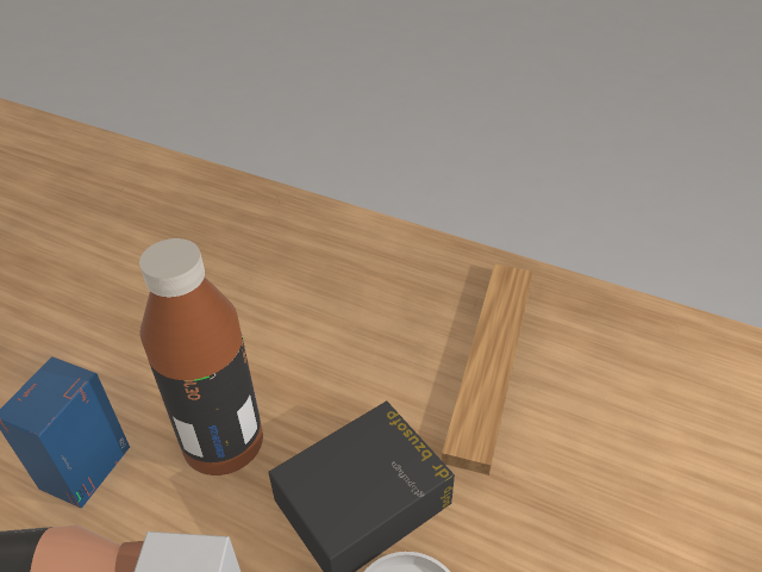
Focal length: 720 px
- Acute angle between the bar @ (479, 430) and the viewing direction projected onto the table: 17 deg
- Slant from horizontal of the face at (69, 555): 27 deg
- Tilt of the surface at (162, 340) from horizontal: 67 deg
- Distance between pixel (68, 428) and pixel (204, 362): 9 cm
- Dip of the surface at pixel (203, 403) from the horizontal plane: 90 deg
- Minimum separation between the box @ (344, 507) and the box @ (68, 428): 11 cm
